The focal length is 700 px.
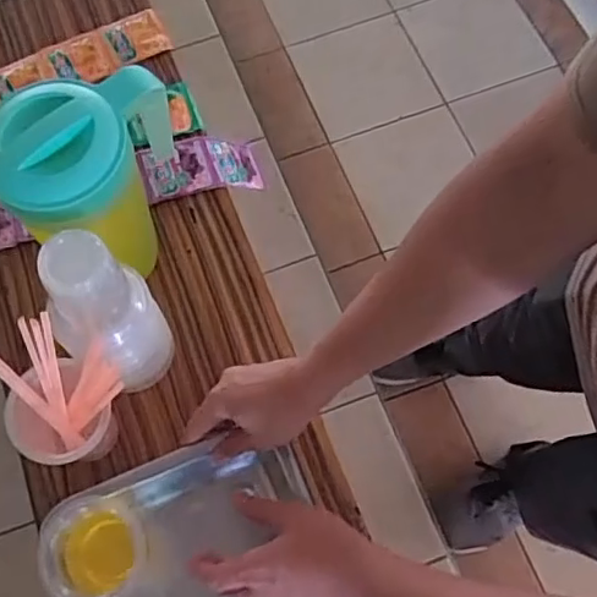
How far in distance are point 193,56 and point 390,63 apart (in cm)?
47.8

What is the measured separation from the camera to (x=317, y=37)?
1.689 meters

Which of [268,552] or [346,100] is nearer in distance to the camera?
[268,552]

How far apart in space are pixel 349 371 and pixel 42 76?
56.3cm

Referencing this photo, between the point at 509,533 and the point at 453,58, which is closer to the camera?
the point at 509,533

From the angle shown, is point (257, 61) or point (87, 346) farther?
point (257, 61)

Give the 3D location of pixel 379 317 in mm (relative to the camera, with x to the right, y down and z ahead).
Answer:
(62, 14, 545)

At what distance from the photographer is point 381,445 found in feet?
4.434

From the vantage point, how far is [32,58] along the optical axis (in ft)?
2.769

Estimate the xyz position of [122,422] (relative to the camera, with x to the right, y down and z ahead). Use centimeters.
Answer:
(-17.6, 12.4, 69.1)

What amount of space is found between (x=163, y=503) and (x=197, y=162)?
380mm

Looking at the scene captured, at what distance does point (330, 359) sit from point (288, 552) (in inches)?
5.97

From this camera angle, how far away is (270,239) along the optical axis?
54.82 inches

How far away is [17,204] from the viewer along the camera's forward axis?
0.526 meters

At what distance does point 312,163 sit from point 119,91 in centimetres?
104.6

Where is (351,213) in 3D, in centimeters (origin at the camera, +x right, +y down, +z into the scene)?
(12.2, -19.9, 162.7)

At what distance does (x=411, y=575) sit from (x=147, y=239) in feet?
2.209

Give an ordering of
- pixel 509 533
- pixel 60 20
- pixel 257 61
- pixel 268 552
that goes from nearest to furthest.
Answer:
1. pixel 268 552
2. pixel 60 20
3. pixel 509 533
4. pixel 257 61

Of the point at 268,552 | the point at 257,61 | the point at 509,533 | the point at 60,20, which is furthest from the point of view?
the point at 257,61

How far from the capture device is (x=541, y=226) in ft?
1.426

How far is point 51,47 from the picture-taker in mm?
845

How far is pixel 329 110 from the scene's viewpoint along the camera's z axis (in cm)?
163.1

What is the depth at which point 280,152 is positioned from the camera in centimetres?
156.9
